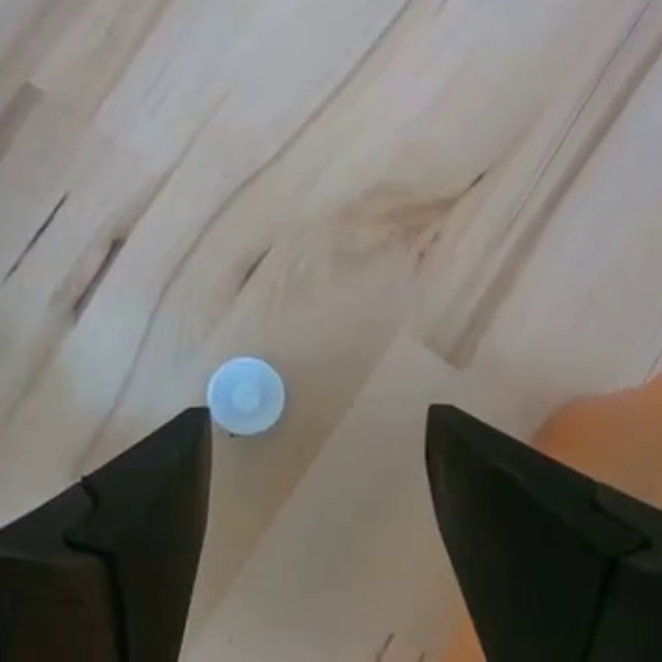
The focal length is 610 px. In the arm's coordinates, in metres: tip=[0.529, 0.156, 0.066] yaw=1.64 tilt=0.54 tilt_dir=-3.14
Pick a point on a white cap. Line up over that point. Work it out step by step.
White cap: pixel (245, 391)
Going straight down, the gripper lands at: (296, 441)
Error right in the picture ≈ -0.014 m
Error up in the picture ≈ 0.013 m
Picture right, in the arm's axes = (cos(yaw), sin(yaw)) = (cos(1.64), sin(1.64)) = (-0.069, 0.998)
Picture up, in the arm's axes = (-sin(yaw), cos(yaw)) = (-0.998, -0.069)
Move = error right × picture right + error up × picture up = -0.014 × (-0.069, 0.998) + 0.013 × (-0.998, -0.069) = (-0.012, -0.015) m
New position = tip + move = (0.529, 0.156) + (-0.012, -0.015) = (0.517, 0.141) m
Distance to move = √((-0.012)² + (-0.015)²) = 0.019 m
Already lined up (within 0.02 m)? 0.019 < 0.02, so yes
